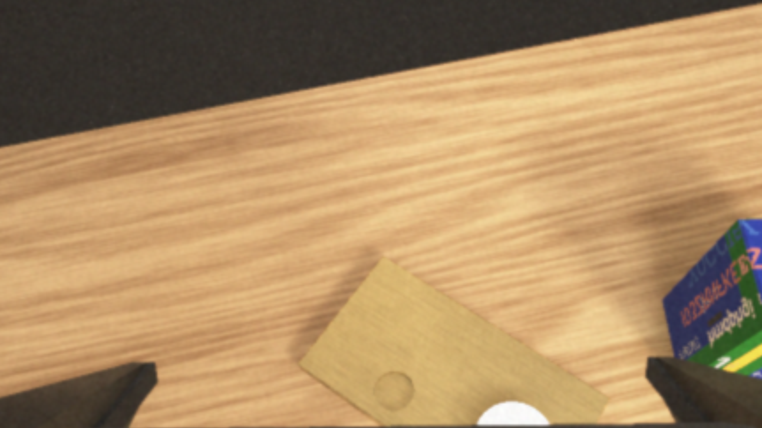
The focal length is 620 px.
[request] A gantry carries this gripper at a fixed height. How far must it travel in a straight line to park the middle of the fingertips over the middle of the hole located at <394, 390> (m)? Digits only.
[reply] 0.025
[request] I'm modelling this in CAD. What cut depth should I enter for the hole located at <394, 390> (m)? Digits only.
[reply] 0.004
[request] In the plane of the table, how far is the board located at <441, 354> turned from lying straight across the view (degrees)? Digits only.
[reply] 36
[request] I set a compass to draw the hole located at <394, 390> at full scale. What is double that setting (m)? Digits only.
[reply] 0.016
